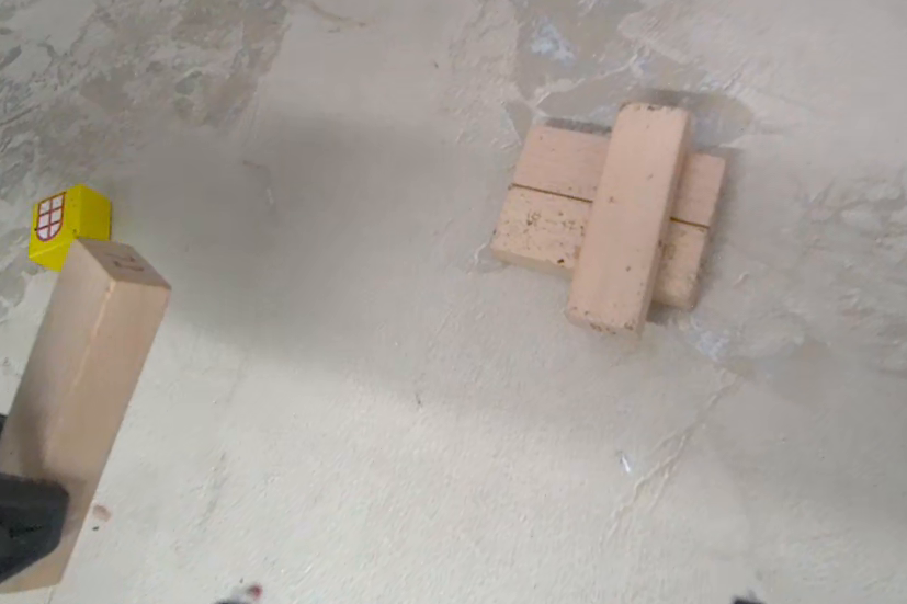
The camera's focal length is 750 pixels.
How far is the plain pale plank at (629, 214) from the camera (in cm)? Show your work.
Physical size ≈ 7.5 cm
Endpoints: (602, 331), (655, 107)
Size in pixels = √((655 - 602)² + (331 - 107)²) = 230 px
Depth = focal length · physical size / size in pixels = 750 · 7.5 / 230 = 24.5 cm
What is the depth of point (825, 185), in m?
0.26
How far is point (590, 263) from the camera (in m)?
0.24
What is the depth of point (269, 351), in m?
0.31
